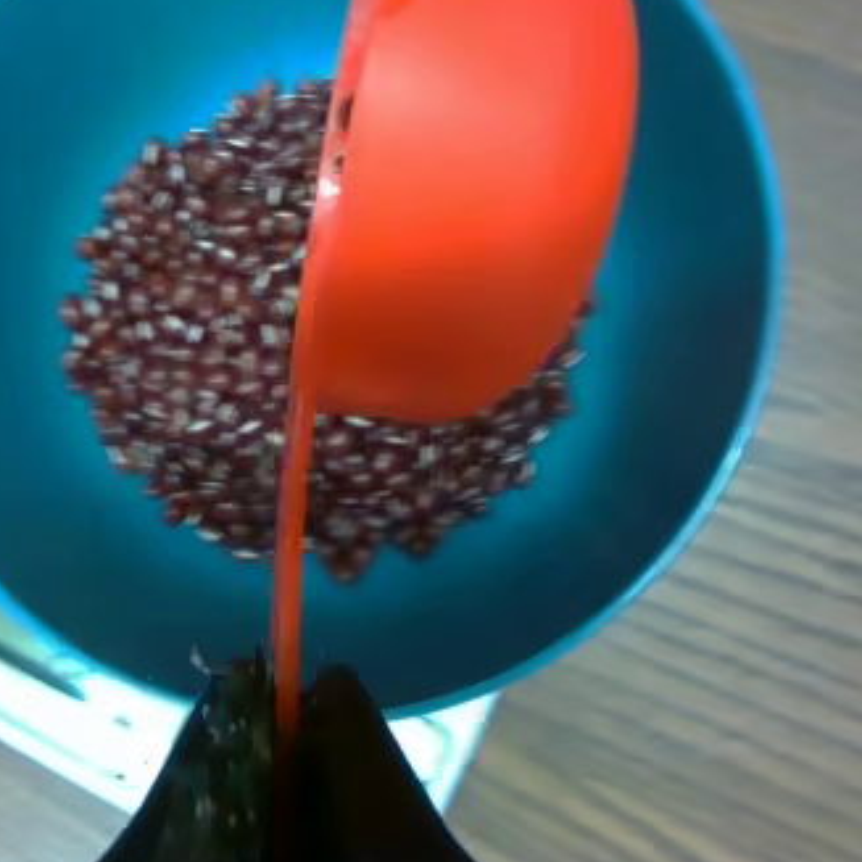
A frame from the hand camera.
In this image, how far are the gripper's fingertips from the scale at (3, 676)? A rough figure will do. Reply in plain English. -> Distance from the claw tips to the scale at (3, 676) is estimated at 0.18 metres.
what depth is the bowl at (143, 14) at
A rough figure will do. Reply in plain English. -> The estimated depth of the bowl at (143, 14) from the camera is 0.19 metres.
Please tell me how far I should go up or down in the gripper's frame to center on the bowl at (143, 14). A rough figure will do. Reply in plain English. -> To bring the jaws onto the bowl at (143, 14) vertically in the wrist view, the gripper should travel 0.07 metres up.
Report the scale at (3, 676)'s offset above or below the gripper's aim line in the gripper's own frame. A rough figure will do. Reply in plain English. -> The up/down move of the end effector in its own frame that lines it up with the scale at (3, 676) is 0.10 metres down.
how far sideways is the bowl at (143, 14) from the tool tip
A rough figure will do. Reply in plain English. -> The lateral offset of the bowl at (143, 14) from the gripper fingertips is 0.04 metres left.
